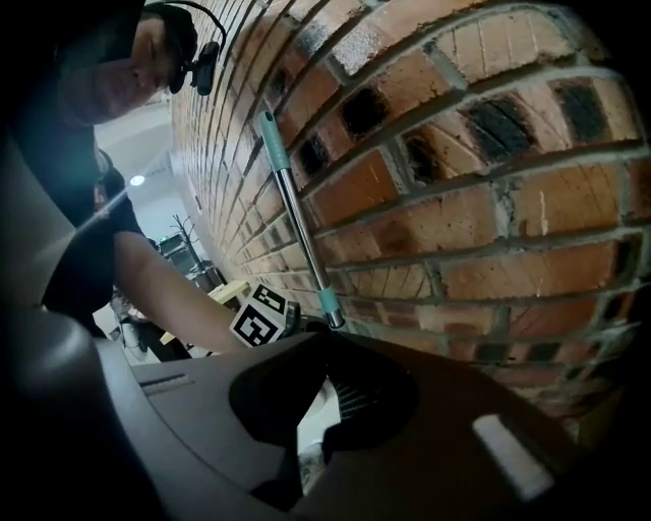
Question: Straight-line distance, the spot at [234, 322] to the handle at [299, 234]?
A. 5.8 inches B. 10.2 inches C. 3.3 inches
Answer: A

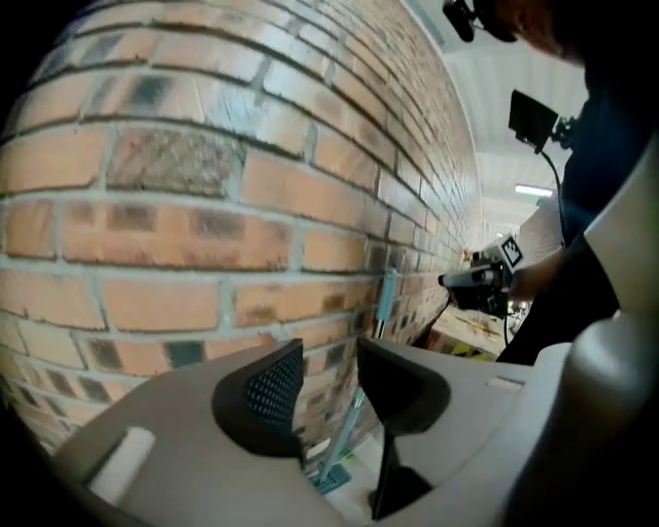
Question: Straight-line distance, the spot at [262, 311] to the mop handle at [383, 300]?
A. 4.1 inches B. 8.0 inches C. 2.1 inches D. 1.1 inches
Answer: B

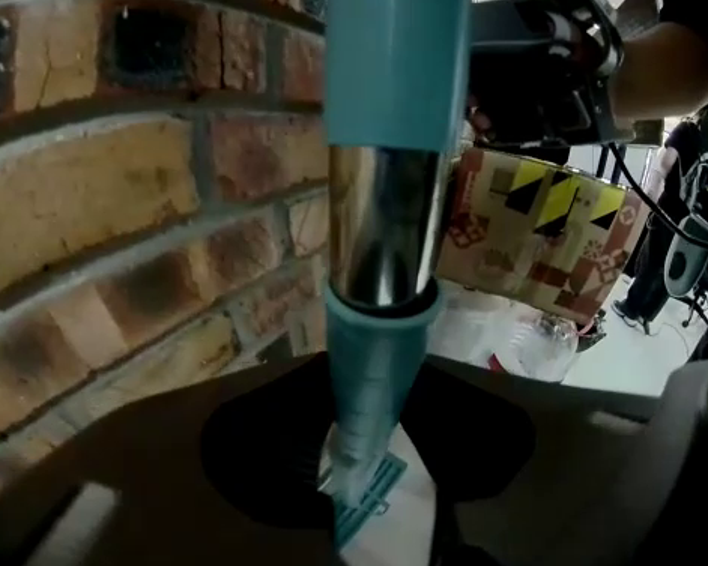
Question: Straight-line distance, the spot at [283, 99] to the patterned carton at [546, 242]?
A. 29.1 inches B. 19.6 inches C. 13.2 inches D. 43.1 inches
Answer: B

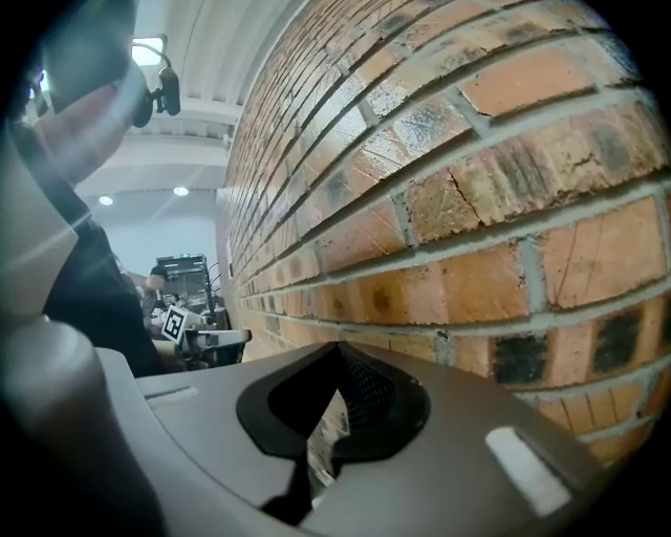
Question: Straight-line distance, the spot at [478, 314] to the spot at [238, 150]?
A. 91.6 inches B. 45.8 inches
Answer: B

